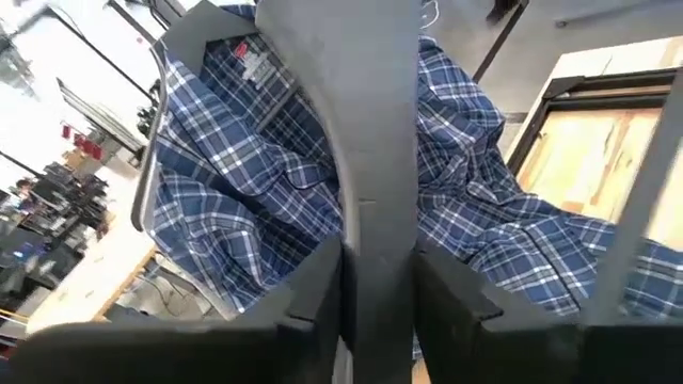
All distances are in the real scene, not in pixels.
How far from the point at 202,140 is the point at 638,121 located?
665 millimetres

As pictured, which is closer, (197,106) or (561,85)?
(197,106)

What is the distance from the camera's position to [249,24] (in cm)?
38.0

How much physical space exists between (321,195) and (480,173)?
274 millimetres

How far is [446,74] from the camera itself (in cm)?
46.1

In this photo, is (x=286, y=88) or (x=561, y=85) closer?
(x=286, y=88)

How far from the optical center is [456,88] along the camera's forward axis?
18.11 inches

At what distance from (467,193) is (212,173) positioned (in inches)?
15.11

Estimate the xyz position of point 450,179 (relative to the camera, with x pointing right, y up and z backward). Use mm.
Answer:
(155, 22, -501)

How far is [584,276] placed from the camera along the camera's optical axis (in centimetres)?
46.5

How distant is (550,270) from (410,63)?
50.8cm

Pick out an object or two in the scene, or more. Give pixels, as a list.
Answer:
- grey hanger [376, 230]

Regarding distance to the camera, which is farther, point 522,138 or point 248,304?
point 522,138

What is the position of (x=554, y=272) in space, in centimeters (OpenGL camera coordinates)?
(29.8, -11.0, -48.5)

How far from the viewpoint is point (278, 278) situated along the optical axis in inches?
16.85

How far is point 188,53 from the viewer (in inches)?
13.90

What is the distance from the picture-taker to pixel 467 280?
0.244ft

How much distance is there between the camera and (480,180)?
0.547m
